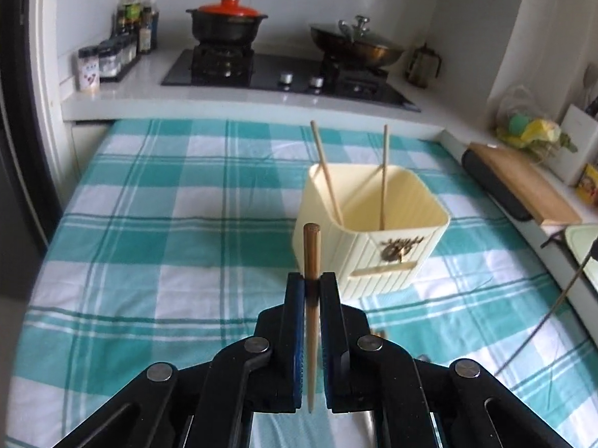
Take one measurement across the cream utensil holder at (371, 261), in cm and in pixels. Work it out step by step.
Real span ≈ 17.6 cm
Opposite edges: (369, 295), (373, 165)
Span in the image = √((373 − 369)² + (295 − 165)²) = 130 px
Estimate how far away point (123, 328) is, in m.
0.289
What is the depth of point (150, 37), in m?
0.897
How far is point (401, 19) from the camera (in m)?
1.154
